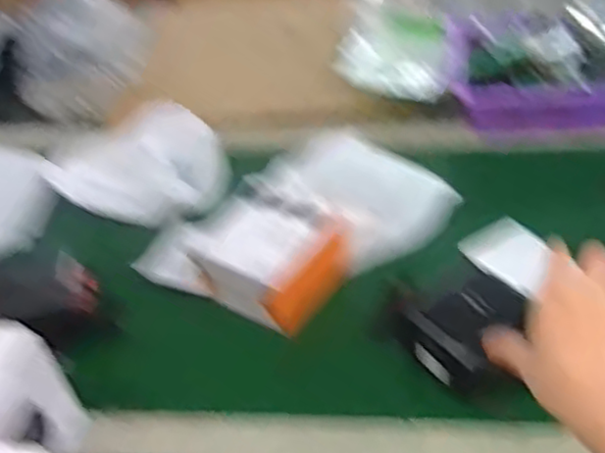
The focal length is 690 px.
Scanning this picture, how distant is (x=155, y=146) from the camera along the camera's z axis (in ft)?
2.396

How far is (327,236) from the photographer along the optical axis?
0.613 m

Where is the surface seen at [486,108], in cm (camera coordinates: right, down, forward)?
(21.0, -13.4, 77.3)

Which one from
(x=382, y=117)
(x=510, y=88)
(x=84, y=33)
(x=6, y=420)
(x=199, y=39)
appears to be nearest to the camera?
(x=6, y=420)

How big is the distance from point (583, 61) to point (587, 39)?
0.030m

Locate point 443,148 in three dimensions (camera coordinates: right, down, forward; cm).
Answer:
(17.0, -9.3, 81.8)

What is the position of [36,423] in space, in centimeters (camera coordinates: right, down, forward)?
(-19.2, 14.2, 50.3)

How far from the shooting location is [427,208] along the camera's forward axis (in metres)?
0.686

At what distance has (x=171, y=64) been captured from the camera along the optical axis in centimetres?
131.9

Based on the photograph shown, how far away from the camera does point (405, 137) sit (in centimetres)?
82.5

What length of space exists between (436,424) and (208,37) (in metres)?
0.937

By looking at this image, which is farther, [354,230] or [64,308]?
[354,230]

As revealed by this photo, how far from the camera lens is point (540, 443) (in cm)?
48.3

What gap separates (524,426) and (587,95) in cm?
41.2

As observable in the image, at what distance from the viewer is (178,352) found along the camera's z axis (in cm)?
72.3

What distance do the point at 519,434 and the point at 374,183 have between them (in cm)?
30.6

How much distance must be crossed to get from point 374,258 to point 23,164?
0.441m

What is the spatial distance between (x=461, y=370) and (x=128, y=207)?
397 mm

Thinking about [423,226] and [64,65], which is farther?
[64,65]

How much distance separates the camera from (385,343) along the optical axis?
1.982 feet

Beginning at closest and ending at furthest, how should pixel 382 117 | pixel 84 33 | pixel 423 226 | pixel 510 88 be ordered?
pixel 423 226, pixel 510 88, pixel 382 117, pixel 84 33

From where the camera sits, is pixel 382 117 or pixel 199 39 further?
pixel 199 39

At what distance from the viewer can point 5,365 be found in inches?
18.92
